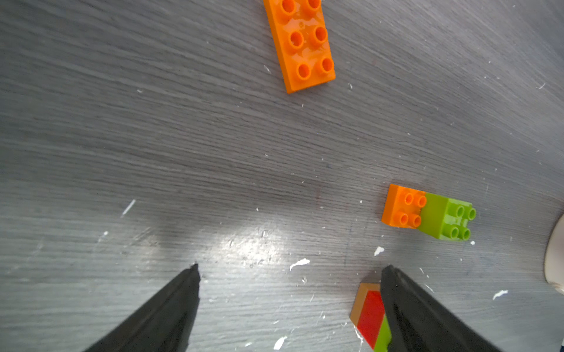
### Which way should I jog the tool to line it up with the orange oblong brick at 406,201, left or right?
Right

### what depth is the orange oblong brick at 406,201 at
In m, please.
Approx. 0.159 meters

